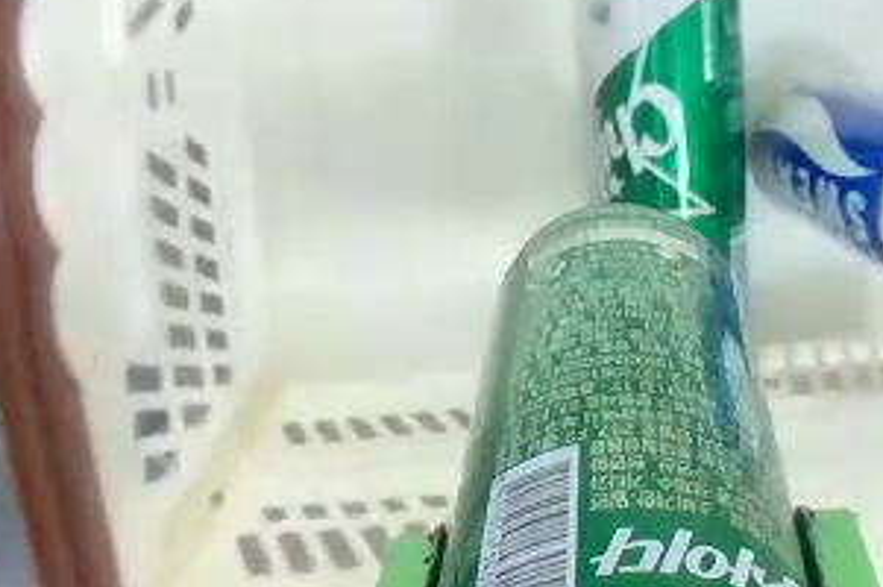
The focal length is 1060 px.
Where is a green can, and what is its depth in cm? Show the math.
Position in the image: (658, 4)
Opposite edges: (597, 111), (740, 104)
Apparent span = √((740 - 597)² + (111 - 104)²) = 143 px
Physical span ≈ 4.8 cm
Depth = focal length · physical span / apparent span = 1060 · 4.8 / 143 = 35.6 cm
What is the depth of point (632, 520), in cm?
11.9
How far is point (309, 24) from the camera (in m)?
0.37
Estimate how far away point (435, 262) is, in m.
0.40
